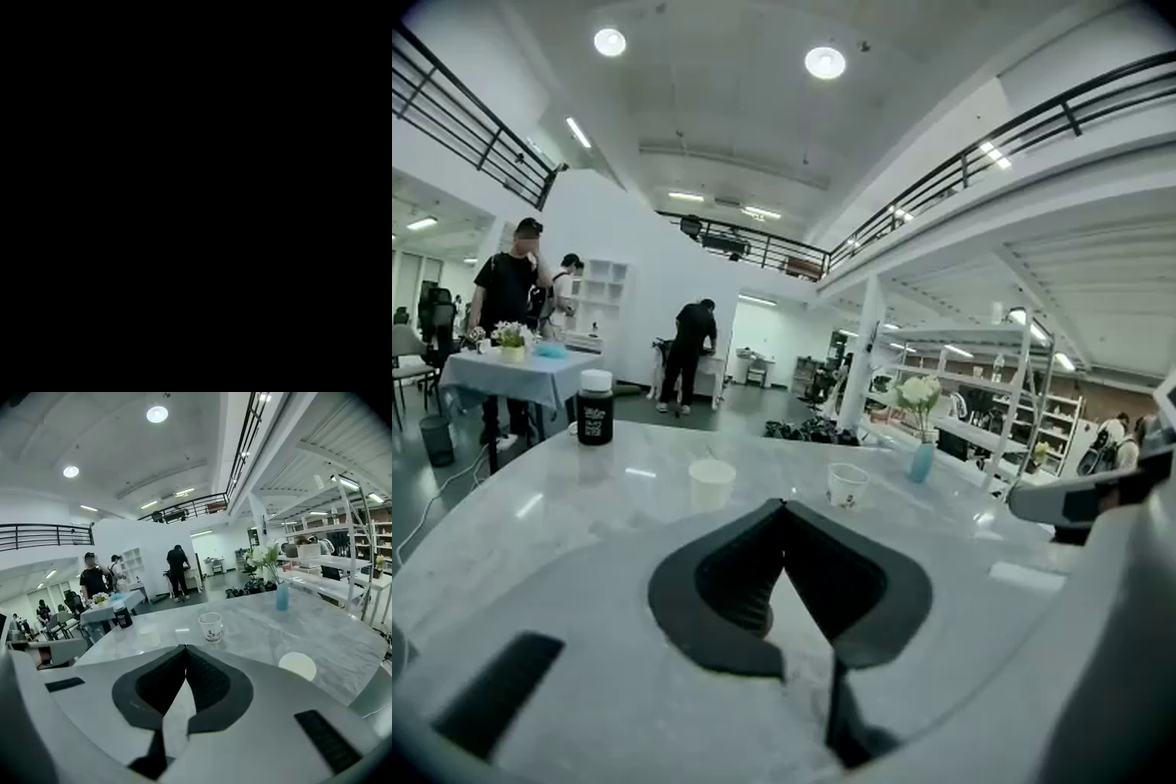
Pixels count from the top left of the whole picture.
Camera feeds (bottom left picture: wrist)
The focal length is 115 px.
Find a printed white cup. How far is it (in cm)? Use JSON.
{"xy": [210, 626], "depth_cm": 34.5}
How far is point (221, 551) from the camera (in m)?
5.33
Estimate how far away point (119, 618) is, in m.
0.62
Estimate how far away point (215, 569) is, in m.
5.51
